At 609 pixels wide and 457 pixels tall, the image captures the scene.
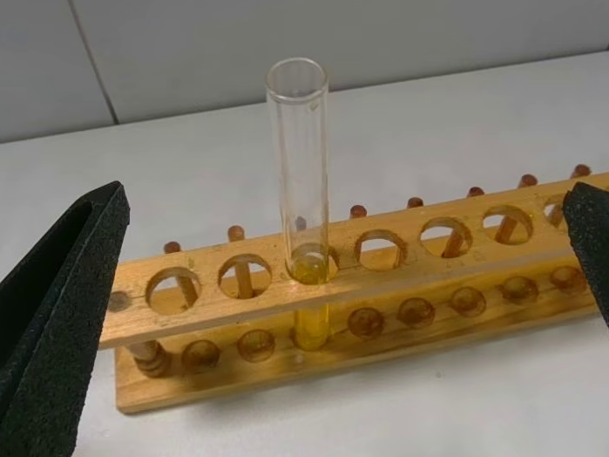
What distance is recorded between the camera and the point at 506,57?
17.93 inches

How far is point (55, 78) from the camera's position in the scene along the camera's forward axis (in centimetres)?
37.9

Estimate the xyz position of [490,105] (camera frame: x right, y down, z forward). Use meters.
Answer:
(0.143, -0.094, 0.428)

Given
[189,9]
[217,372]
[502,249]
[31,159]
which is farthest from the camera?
[31,159]

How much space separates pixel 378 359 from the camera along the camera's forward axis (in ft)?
1.00

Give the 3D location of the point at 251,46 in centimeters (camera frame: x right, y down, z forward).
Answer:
(-3.7, -12.7, 39.1)

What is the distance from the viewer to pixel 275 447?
284 millimetres

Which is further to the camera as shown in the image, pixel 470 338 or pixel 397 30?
pixel 397 30

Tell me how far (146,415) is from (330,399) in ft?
0.32

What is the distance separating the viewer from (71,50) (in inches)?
14.34

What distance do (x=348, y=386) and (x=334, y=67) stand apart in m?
0.24

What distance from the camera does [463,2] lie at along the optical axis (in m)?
0.40

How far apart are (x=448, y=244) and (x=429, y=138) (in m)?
0.17

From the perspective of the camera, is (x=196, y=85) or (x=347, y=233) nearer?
(x=347, y=233)

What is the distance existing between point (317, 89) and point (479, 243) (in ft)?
0.41

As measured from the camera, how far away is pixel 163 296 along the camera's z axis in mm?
250

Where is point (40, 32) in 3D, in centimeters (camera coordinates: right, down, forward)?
(-16.7, -12.4, 34.9)

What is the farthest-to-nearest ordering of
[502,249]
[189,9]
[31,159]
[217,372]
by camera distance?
[31,159], [189,9], [217,372], [502,249]

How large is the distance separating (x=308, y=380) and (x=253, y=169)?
156mm

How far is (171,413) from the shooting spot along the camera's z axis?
0.966ft

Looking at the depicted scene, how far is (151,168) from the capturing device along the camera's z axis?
39.4 centimetres

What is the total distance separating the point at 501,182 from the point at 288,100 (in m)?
0.27

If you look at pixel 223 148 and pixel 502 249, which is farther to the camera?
pixel 223 148
